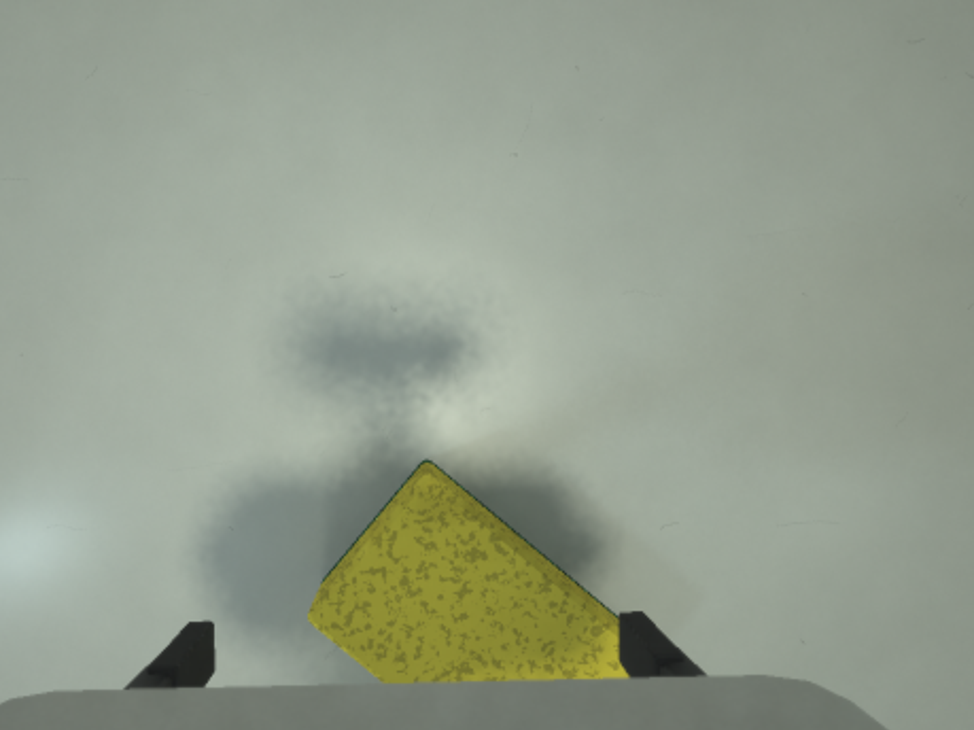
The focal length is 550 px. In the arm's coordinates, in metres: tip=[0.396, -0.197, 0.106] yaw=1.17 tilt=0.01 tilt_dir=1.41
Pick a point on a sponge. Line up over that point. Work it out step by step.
Sponge: at (459, 597)
Spot straight below the gripper: (416, 562)
Error right in the picture ≈ 0.014 m
Error up in the picture ≈ -0.012 m
Picture right, in the arm's axes = (cos(yaw), sin(yaw)) = (cos(1.17), sin(1.17)) = (0.390, 0.921)
Picture up, in the arm's axes = (-sin(yaw), cos(yaw)) = (-0.921, 0.390)
Move = error right * picture right + error up * picture up = 0.014 * (0.390, 0.921) + (-0.012) * (-0.921, 0.390) = (0.017, 0.008) m
Target = tip + move = (0.396, -0.197) + (0.017, 0.008) = (0.413, -0.189) m
Length of the move = sqrt(0.017^2 + 0.008^2) = 0.019 m
Lined up to begin with (within 0.02 m)? 0.019 < 0.02, so yes
